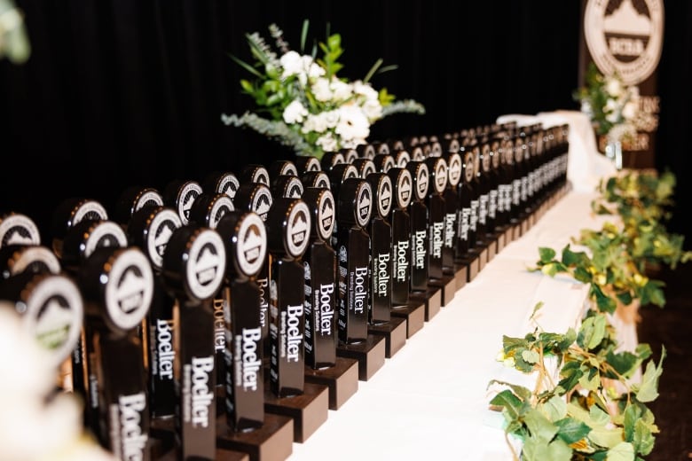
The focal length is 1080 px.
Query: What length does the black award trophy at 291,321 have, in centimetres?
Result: 31
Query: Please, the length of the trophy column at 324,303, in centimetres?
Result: 29
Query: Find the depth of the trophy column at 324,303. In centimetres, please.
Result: 144
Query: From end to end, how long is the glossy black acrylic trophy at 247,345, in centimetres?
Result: 29
